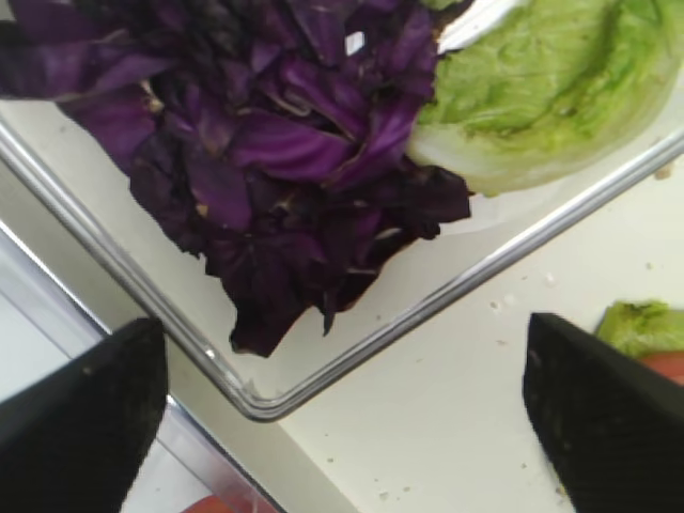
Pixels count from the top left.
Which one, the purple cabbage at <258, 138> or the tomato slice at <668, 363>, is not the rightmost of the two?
the purple cabbage
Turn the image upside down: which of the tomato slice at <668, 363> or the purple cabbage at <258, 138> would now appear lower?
the purple cabbage
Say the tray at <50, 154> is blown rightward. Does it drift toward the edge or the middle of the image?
the middle
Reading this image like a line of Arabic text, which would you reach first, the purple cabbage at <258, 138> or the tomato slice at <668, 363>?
the tomato slice
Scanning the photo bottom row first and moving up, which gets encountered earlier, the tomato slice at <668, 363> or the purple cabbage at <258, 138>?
the tomato slice
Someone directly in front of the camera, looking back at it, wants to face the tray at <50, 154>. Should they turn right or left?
right
